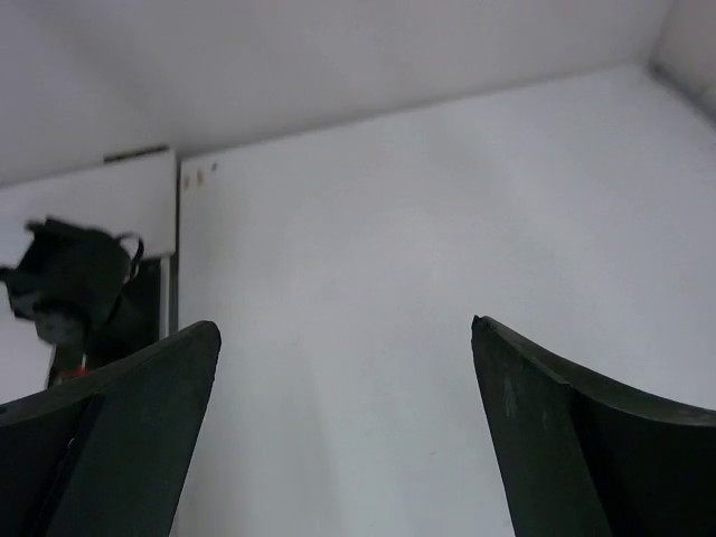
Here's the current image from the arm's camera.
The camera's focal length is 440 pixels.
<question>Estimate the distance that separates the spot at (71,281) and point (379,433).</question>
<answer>27.4 cm</answer>
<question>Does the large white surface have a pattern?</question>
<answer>No, it looks mostly plain, with a few small marks near its upper left corner.</answer>
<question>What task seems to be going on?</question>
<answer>The gripper is held open over a blank white surface, but the photo doesn't show clearly what the task is.</answer>
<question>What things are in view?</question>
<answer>Two dark gripper fingers, a large white surface, pale walls and a blurry dark object on the left are in view.</answer>
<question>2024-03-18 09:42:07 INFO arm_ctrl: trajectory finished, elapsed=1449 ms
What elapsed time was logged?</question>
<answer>The logged elapsed time was 1449 ms.</answer>
